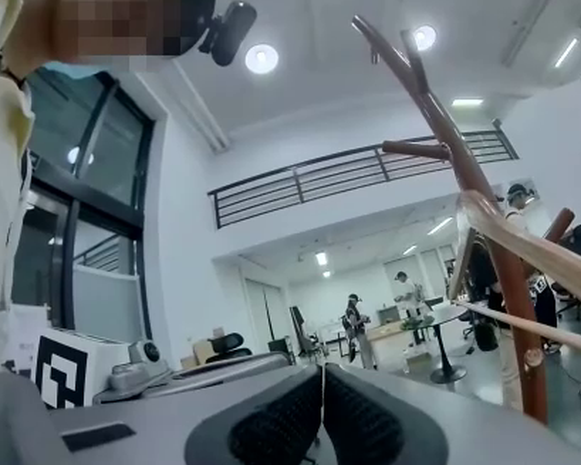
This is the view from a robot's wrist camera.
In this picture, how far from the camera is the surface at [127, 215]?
242.6 centimetres.
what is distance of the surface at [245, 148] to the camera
463.4 centimetres.
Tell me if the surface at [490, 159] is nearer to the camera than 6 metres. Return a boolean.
True
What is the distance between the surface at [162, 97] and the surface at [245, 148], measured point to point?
190.8 centimetres.
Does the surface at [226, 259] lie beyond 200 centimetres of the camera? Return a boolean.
True
